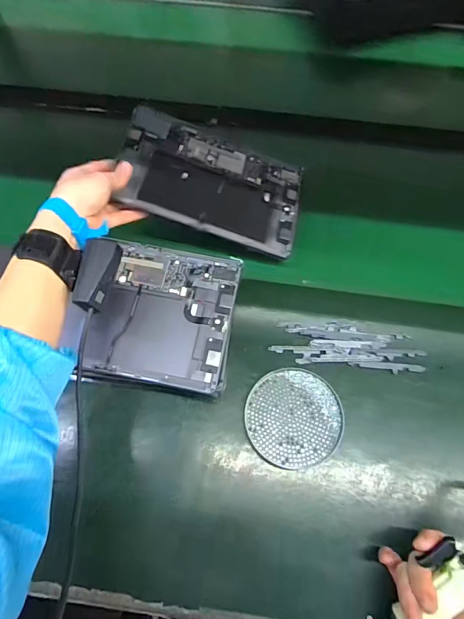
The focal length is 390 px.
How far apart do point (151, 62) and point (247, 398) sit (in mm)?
999

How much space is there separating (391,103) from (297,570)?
0.966 metres

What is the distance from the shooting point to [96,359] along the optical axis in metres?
0.442

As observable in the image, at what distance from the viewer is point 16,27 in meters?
0.968

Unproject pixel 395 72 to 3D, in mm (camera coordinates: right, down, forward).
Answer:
(367, -534, 890)

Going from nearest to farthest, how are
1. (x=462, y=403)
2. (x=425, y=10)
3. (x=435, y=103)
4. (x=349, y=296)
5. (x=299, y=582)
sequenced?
(x=299, y=582) → (x=462, y=403) → (x=349, y=296) → (x=425, y=10) → (x=435, y=103)

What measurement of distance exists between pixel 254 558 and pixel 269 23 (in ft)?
3.582

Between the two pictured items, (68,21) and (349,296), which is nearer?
(349,296)

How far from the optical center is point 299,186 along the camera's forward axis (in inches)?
22.91

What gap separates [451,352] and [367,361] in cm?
11.3

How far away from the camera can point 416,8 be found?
0.781m

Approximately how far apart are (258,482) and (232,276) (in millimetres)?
244

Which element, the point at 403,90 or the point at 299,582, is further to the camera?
the point at 403,90

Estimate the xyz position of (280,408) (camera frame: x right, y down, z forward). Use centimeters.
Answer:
(5.8, 12.0, 46.9)

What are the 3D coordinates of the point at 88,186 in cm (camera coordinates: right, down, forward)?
(-15.6, -13.3, 42.4)

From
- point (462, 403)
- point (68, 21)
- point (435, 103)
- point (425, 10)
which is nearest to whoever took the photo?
point (462, 403)

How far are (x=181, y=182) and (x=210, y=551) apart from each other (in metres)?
0.453

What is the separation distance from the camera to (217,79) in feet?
3.500

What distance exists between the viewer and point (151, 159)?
20.61 inches

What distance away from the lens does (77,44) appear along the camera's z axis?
3.341ft

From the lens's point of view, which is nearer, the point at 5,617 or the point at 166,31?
the point at 5,617

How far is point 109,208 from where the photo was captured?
1.642 feet

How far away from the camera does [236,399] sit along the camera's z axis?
0.468m
